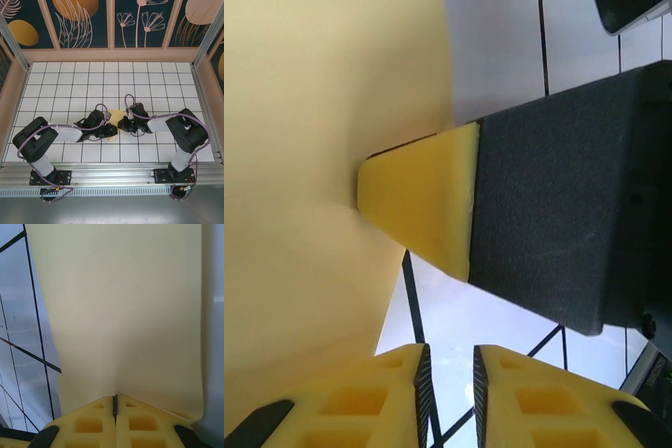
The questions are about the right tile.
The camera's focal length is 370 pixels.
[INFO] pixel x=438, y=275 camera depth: 130 mm
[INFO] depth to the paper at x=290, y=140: 90 mm
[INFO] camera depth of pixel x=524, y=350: 177 mm
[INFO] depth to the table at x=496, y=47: 146 mm
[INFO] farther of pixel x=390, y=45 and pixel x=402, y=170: Pixel x=390, y=45
